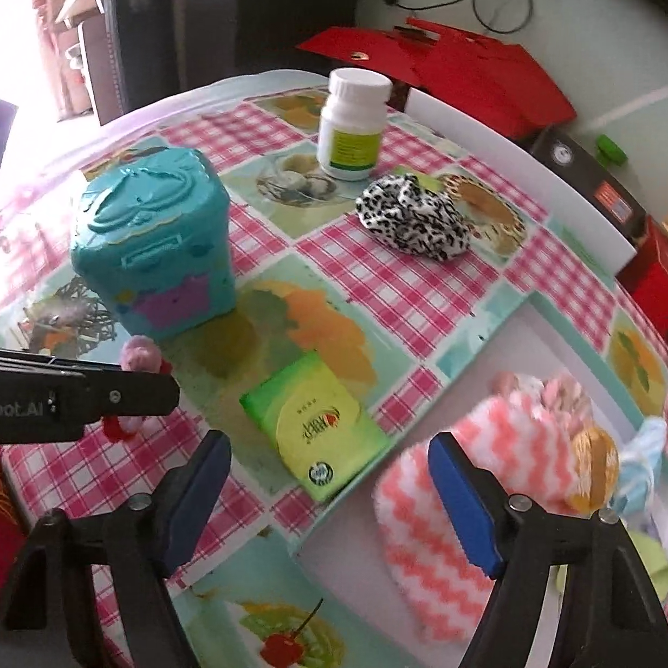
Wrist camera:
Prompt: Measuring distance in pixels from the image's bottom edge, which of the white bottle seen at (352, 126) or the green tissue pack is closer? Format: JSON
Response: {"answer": "the green tissue pack"}

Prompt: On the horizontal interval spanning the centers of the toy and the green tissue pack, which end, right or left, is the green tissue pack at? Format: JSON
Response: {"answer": "right"}

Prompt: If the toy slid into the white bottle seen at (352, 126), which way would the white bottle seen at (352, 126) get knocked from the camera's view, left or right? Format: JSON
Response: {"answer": "right"}

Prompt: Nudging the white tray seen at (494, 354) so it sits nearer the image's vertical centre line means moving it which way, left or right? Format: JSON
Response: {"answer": "left"}

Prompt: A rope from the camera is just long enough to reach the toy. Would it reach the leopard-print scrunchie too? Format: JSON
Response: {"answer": "no"}

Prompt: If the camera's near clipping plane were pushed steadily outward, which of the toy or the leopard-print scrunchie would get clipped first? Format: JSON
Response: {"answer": "the toy"}

